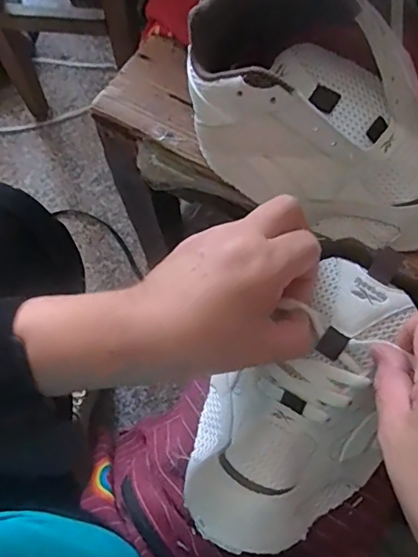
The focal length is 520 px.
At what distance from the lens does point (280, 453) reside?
306 millimetres

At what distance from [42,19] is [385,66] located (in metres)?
0.553

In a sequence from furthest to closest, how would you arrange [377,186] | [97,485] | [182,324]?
[97,485] → [377,186] → [182,324]

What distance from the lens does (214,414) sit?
0.357 meters

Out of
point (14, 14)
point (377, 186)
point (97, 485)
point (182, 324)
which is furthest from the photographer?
point (14, 14)

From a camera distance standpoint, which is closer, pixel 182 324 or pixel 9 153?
pixel 182 324

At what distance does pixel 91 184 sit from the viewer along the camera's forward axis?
93.5cm

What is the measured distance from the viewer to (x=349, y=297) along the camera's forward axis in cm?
32.5

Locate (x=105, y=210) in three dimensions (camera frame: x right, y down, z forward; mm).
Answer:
(-181, -118, 913)

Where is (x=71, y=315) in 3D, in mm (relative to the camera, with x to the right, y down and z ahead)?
(-74, 20, 279)

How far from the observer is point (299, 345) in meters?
0.302

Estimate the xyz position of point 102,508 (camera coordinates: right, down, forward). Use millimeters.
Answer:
(-82, 177, 389)

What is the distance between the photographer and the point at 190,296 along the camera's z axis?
279 mm

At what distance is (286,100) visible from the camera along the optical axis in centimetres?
32.9

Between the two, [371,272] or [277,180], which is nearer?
[371,272]

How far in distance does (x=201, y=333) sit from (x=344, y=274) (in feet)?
0.374

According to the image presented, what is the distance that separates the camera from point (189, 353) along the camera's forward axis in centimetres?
27.5

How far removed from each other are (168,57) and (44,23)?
0.390 metres

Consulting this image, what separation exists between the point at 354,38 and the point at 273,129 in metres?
0.106

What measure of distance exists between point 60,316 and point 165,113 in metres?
0.213

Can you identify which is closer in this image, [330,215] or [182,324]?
[182,324]

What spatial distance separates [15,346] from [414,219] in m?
0.268

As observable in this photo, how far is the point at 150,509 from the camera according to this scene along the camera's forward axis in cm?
35.9
